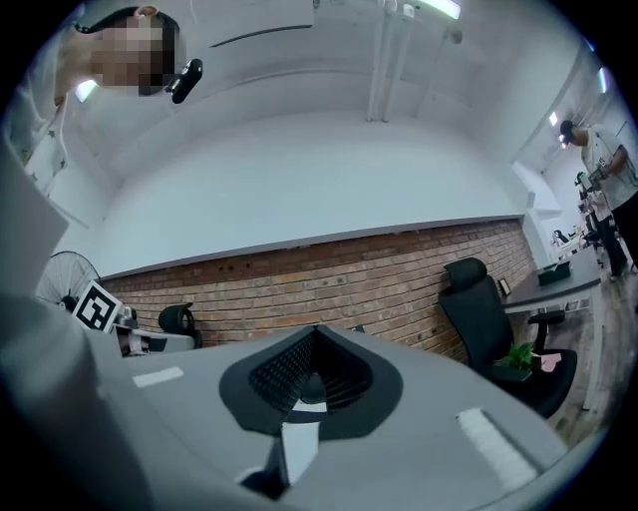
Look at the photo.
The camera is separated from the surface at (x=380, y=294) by 788mm.
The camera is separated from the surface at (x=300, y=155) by 1010mm.
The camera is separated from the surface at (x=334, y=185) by 891mm.
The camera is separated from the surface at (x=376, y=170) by 944mm.
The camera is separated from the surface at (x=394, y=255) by 869mm.
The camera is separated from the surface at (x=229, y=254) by 796mm.
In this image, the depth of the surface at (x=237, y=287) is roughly 818mm.
